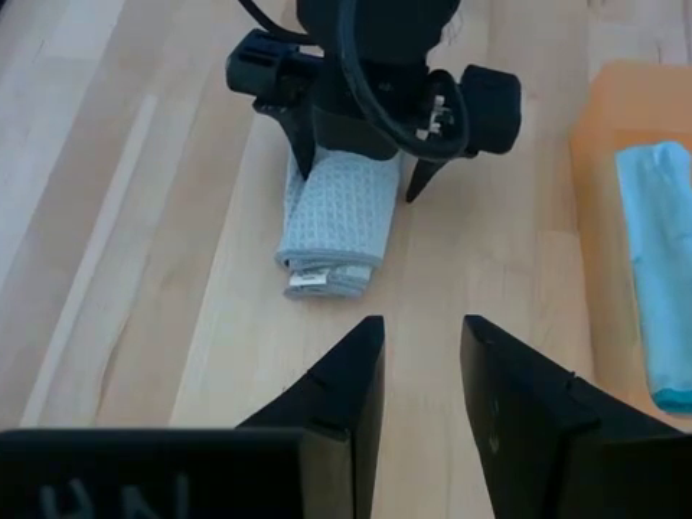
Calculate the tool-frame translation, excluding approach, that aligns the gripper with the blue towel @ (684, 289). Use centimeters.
right by 20.5, down by 7.1

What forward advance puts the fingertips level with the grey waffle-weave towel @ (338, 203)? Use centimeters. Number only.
22.4

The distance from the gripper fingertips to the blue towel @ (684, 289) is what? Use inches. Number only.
11.7

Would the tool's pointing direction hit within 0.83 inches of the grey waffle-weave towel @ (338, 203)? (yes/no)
No.

